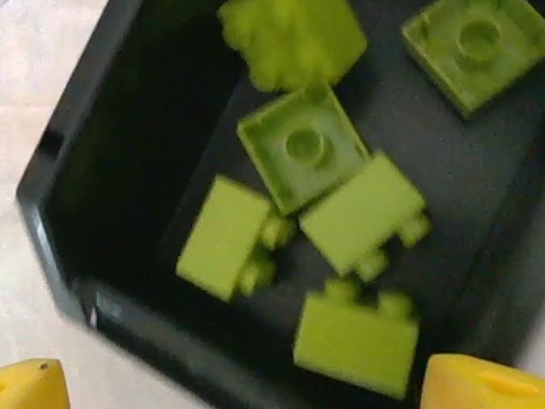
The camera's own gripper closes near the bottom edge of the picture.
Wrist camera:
if the hand moves 7.9 centimeters straight ahead, does it still fall short of the lime green brick at column 478, row 38

yes

Up or down relative to the camera picture to get the arm pointing at the lime green brick at column 478, row 38? Reply in plain English.

Head up to aim at the lime green brick at column 478, row 38.

Would you say the lime green brick at column 478, row 38 is left or right of the gripper? Reply in plain English.

The lime green brick at column 478, row 38? right.

